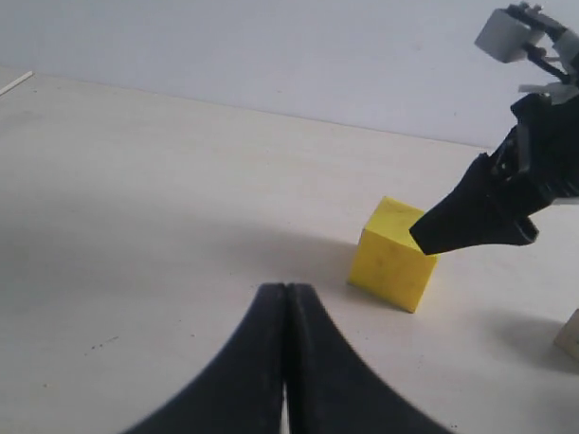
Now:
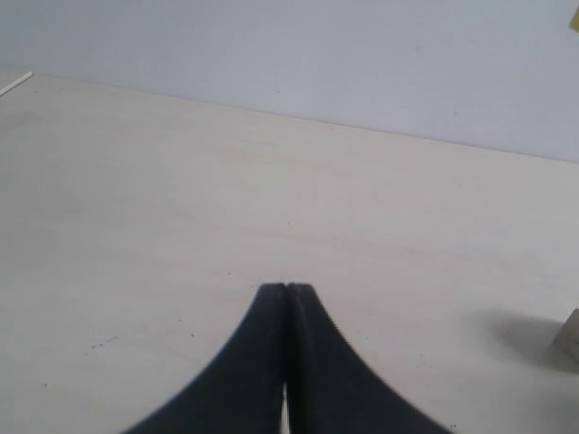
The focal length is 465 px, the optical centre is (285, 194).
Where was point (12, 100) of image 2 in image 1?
[12, 100]
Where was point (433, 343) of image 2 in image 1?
[433, 343]
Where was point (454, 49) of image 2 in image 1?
[454, 49]
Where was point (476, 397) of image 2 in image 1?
[476, 397]
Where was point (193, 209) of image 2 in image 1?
[193, 209]
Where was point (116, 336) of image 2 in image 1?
[115, 337]
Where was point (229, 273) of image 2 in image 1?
[229, 273]
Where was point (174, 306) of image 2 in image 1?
[174, 306]
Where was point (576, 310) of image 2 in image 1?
[577, 310]
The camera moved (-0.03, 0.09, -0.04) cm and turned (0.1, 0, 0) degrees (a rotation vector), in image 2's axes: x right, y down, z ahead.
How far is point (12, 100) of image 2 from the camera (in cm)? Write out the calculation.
Same point in image 1: (12, 100)
Lens distortion: small
Corrected for the turn = (12, 100) rotated by (-0.1, 0, 0) degrees = (12, 101)
Parallax in y = 101 - 100 = 1 px, too small to triangulate
Depth ~ 58.7 cm
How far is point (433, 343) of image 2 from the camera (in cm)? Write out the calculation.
Same point in image 1: (433, 343)
Lens distortion: small
Corrected for the turn = (433, 343) rotated by (-0.1, 0, 0) degrees = (433, 344)
Parallax in y = 344 - 343 = 1 px, too small to triangulate
Depth ~ 36.4 cm
